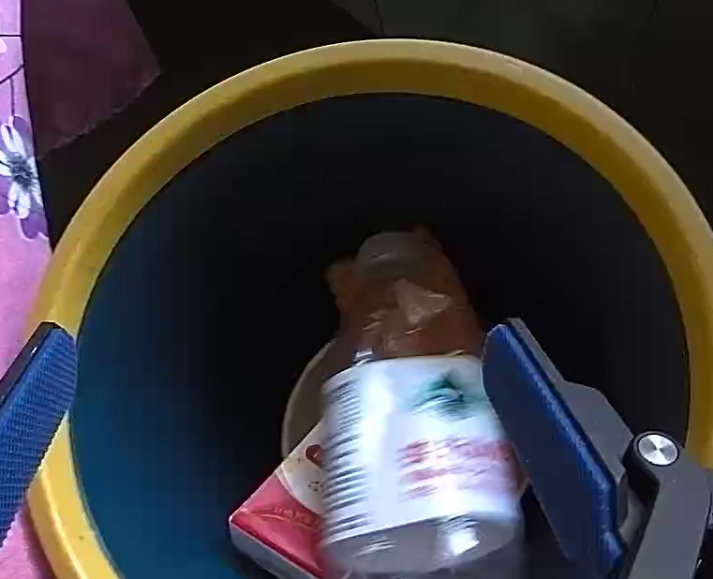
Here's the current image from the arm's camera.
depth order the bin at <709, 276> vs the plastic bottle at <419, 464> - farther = The plastic bottle
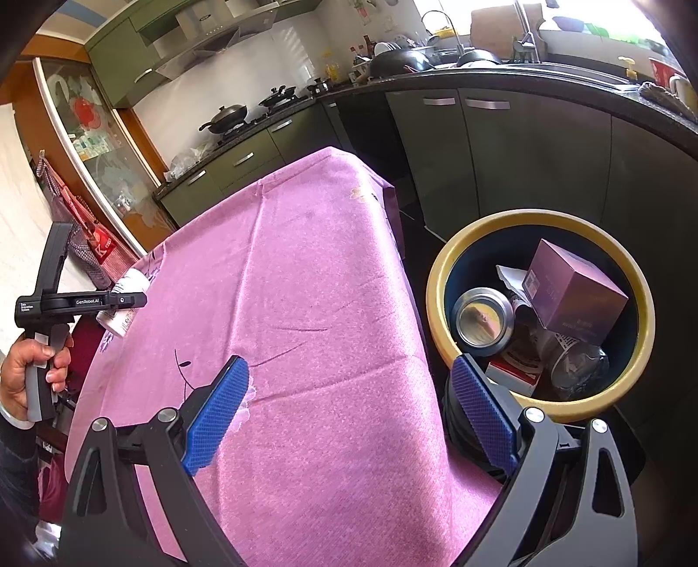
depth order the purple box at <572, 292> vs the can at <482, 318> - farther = The can
